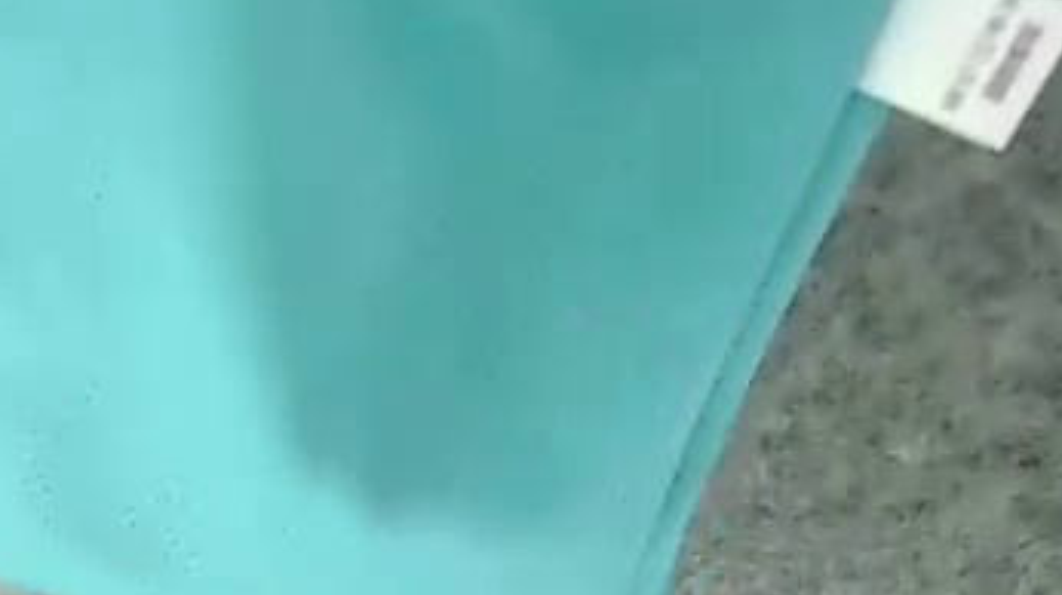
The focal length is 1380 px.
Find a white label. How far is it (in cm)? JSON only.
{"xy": [980, 44], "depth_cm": 14.4}
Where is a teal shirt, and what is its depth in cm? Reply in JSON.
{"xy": [237, 154], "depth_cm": 15.4}
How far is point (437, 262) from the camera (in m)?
0.161
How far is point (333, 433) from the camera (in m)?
0.174
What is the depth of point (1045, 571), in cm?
18.8
